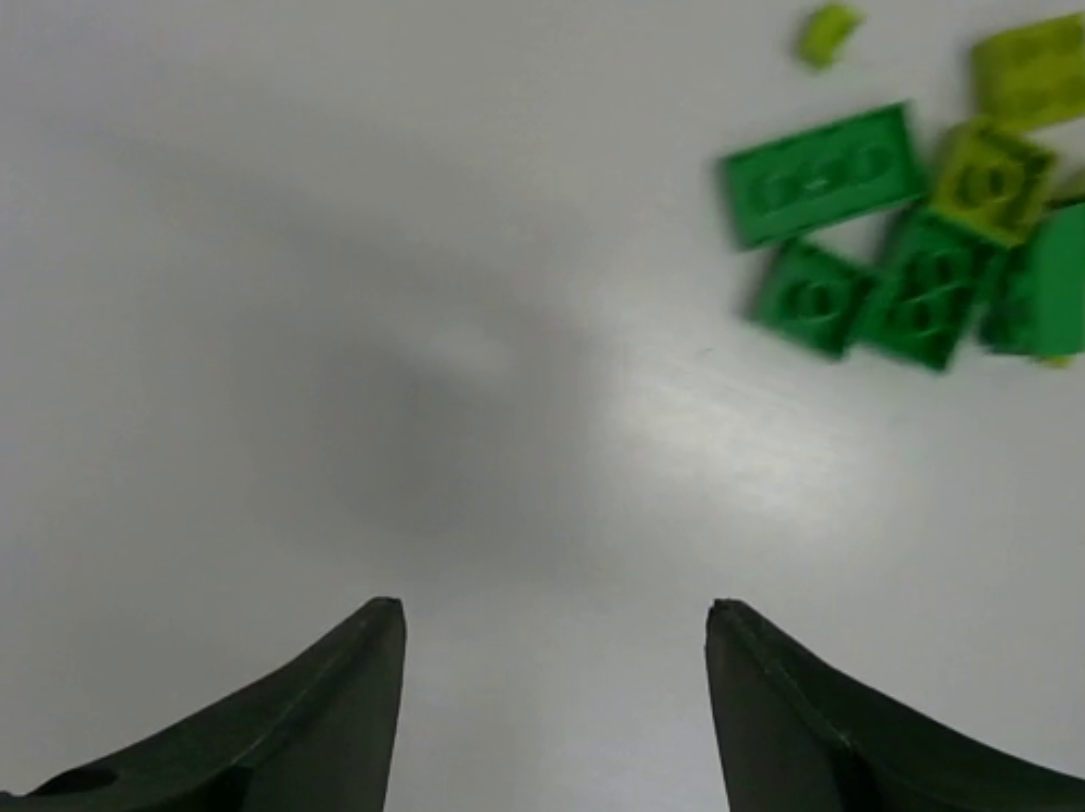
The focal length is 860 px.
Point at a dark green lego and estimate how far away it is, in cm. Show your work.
Pixel: (942, 266)
Edges: (897, 356), (962, 228)
Span in the image = √((962 - 897)² + (356 - 228)²) = 144 px
True span ≈ 4.6 cm
Distance = focal length · true span / span in the image = 860 · 4.6 / 144 = 27.5 cm
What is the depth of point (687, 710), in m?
0.324
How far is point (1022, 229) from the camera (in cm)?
27.5
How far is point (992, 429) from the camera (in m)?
0.309
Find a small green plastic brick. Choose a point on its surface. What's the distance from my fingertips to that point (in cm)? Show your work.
Where the fingertips would meet: pixel (553, 614), depth ≈ 14.9 cm
Small green plastic brick: pixel (837, 173), depth ≈ 28.5 cm
Forward = object depth - fingertip depth = 28.5 - 14.9 = 13.6 cm
Right of the fingertips ≈ 9.2 cm
Down from the fingertips ≈ -12.7 cm
Straight-line distance = √(forward² + right² + down²) = √(13.6² + 9.2² + (-12.7)²) = 20.8 cm
